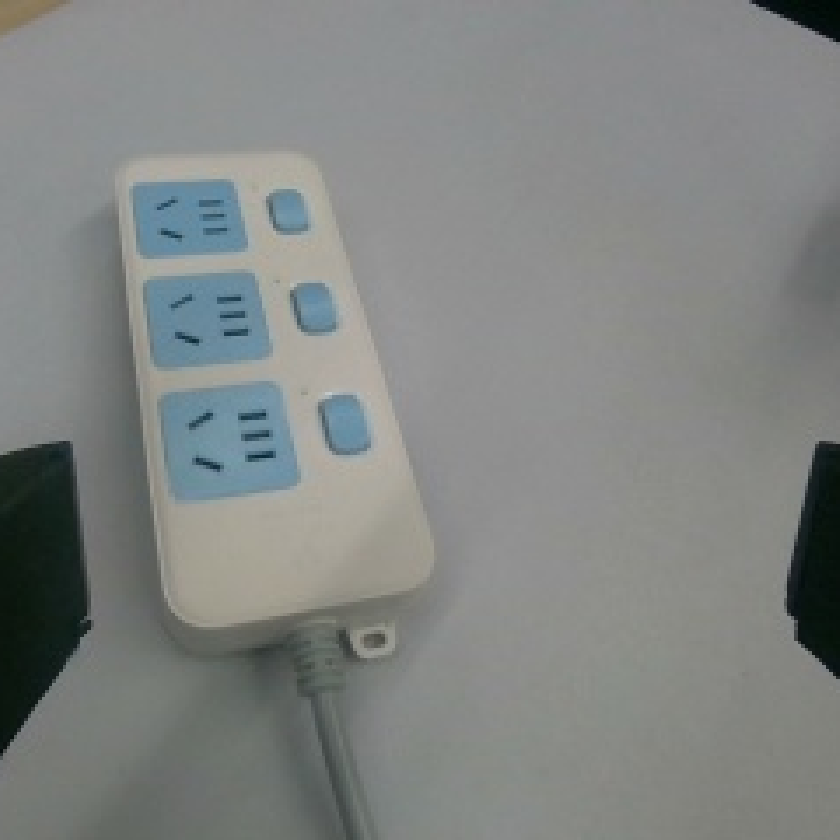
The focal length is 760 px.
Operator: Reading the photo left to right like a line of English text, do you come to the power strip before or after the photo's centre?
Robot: before
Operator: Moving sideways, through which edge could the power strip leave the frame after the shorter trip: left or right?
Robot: left
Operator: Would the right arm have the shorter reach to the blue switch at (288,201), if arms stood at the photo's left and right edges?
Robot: no
